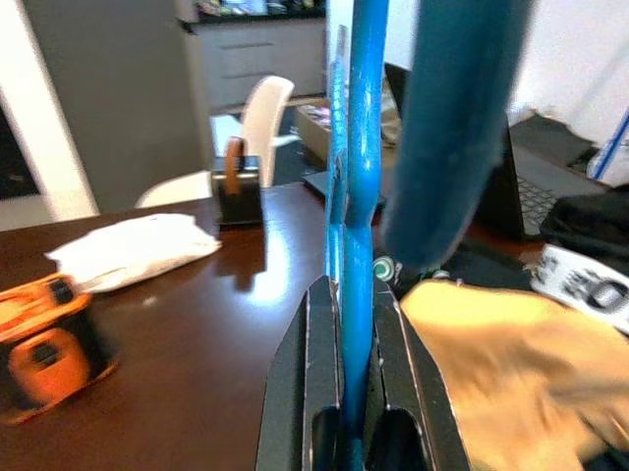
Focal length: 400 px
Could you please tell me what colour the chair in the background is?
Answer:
The chair in the background is a pale cream or off-white colour.
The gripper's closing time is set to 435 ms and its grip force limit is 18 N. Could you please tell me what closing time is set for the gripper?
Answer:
435 ms
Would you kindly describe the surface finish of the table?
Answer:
The table has a smooth, glossy finish that reflects the light.
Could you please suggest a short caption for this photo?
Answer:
Gripper at a cluttered table
I want to know how far the orange tape measure at (44, 340) is from the camera. Measure in m. Roughly is fine. Digits only.
Answer:
0.28
